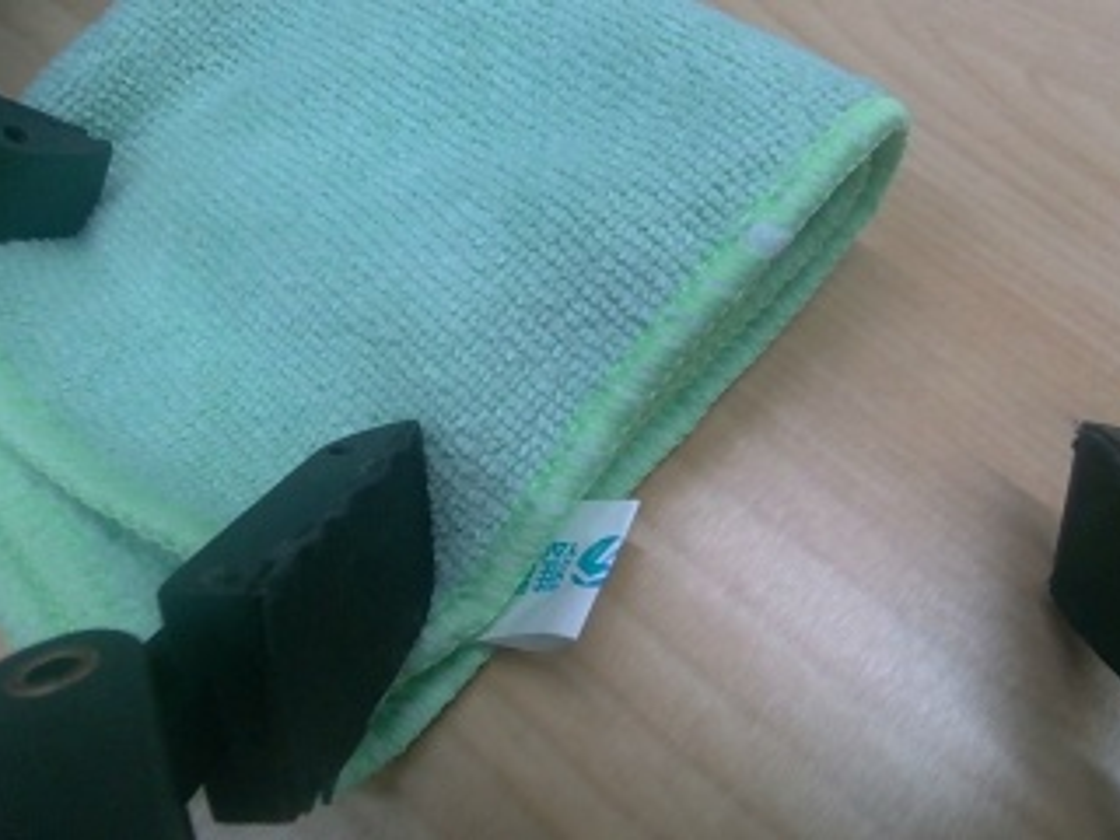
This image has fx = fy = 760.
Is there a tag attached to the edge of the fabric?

Yes, a tag sticks out from the fabric's edge.

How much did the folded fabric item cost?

Can't tell from the photo

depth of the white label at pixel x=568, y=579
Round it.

9 centimetres

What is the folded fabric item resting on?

A wood-grain surface

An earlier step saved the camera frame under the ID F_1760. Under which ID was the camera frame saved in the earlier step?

The camera frame was saved under the ID F_1760.

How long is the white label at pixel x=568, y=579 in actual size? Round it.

2 centimetres

